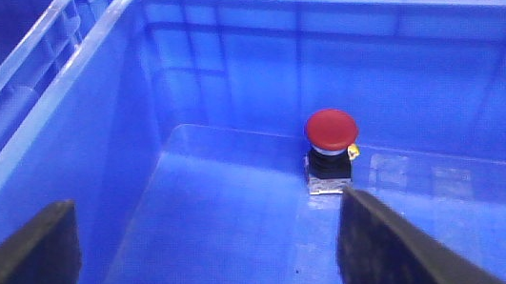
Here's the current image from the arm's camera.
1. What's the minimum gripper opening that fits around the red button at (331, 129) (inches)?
Roughly 1.5 in
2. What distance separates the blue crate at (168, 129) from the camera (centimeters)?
Roughly 45.3 cm
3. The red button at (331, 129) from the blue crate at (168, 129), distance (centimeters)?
Roughly 16.8 cm
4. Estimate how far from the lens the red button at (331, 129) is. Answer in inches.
Roughly 13.6 in
